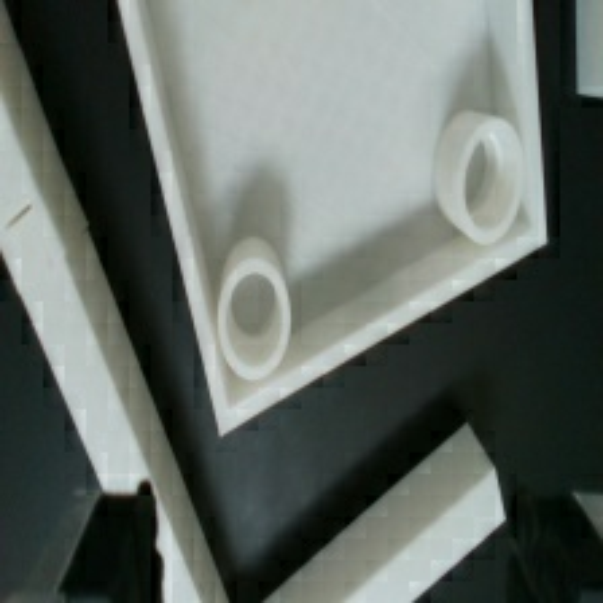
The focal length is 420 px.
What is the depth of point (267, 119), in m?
0.202
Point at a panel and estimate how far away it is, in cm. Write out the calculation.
Location: (297, 135)
Endpoints: (171, 217), (540, 130)
Span in pixels = √((540 − 171)² + (217 − 130)²) = 379 px
True span ≈ 16.8 cm
Distance from the camera = focal length × true span ÷ span in pixels = 420 × 16.8 ÷ 379 = 18.6 cm
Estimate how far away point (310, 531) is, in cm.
24.8
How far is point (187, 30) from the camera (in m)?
0.190
